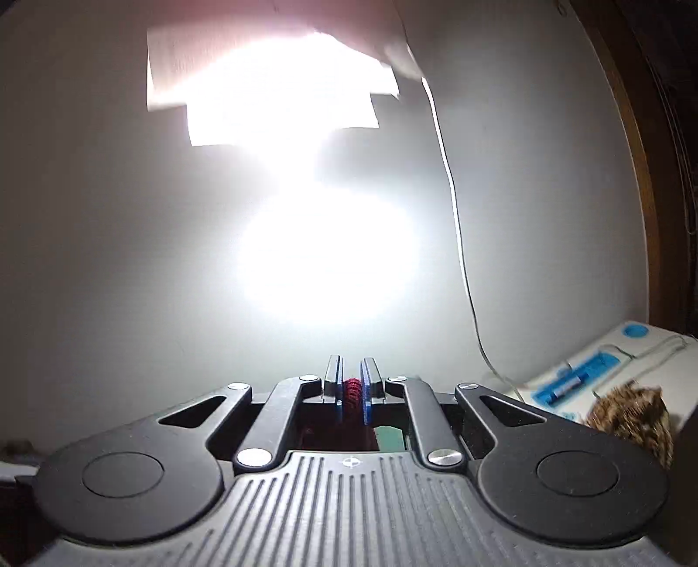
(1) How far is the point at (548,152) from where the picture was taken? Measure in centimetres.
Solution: ~64.6 centimetres
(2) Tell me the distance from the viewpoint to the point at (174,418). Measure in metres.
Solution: ~0.069 metres
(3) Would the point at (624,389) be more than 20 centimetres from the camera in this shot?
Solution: Yep
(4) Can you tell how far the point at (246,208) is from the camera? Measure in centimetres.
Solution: ~58.6 centimetres
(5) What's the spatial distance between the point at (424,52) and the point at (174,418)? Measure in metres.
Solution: ~0.773 metres
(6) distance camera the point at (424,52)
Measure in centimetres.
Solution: ~56.5 centimetres
